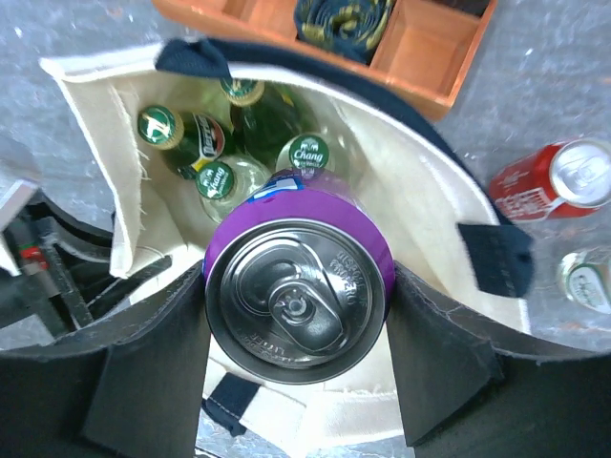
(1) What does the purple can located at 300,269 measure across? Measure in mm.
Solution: Maybe 63 mm.
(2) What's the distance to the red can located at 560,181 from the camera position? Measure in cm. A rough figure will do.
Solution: It's roughly 29 cm from the lens.
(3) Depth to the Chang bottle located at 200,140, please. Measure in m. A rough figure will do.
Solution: Approximately 0.29 m.
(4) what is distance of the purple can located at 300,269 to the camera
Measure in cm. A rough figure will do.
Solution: About 11 cm.
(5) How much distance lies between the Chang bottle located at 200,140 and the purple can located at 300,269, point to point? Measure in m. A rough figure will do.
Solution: 0.21 m or so.
